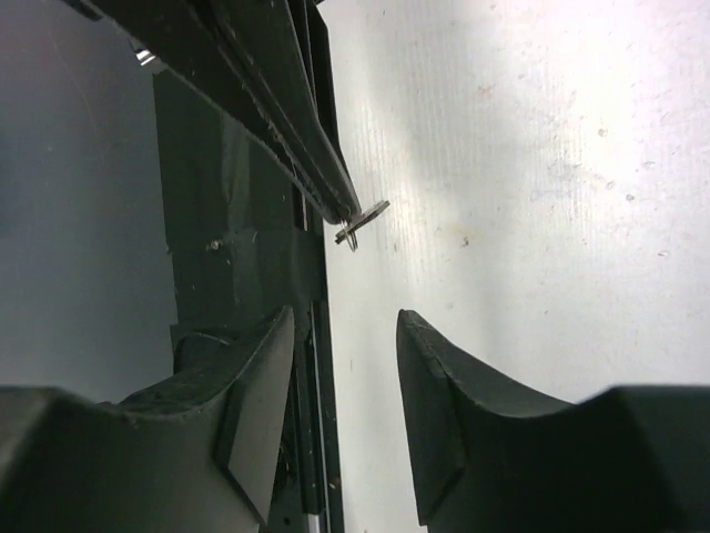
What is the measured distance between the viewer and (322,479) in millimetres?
355

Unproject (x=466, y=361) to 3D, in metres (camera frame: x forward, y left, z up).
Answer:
(0.097, -0.025, -0.021)

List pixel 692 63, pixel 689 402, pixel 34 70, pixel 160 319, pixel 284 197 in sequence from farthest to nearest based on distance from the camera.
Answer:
1. pixel 34 70
2. pixel 160 319
3. pixel 284 197
4. pixel 692 63
5. pixel 689 402

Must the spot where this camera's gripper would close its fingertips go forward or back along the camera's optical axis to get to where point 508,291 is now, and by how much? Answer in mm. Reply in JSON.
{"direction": "forward", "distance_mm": 142}

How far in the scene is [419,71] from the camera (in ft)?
0.99

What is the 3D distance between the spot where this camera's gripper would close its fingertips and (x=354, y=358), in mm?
194

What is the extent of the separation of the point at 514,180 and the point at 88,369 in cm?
44.2

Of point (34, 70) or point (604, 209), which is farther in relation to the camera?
point (34, 70)

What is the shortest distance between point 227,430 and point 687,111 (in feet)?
0.98

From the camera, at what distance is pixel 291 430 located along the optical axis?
13.55 inches

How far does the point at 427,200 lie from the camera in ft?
1.01

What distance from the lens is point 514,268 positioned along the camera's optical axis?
289 mm

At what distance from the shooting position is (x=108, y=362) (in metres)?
0.43

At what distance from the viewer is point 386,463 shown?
33.1 centimetres

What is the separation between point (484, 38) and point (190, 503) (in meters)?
0.31

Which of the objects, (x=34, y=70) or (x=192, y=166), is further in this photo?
(x=34, y=70)

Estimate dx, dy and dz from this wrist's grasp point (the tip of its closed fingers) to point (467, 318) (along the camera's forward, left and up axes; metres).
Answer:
(0.153, -0.082, -0.018)

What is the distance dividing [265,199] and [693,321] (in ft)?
0.99

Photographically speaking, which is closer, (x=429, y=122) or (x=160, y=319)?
(x=429, y=122)

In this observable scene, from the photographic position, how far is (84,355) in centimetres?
44.6

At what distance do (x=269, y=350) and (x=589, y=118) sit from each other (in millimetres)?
256

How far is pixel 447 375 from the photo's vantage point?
0.09 meters

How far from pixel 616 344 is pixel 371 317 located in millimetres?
162

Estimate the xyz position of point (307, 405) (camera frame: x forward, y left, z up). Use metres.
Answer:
(0.352, 0.036, -0.113)

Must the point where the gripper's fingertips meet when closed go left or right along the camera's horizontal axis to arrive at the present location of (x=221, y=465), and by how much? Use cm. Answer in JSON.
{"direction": "left", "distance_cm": 1.8}

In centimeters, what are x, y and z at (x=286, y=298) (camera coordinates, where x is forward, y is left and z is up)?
(35.5, 5.3, -2.7)

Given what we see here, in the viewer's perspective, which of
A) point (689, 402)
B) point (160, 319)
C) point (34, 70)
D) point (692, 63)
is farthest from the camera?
point (34, 70)
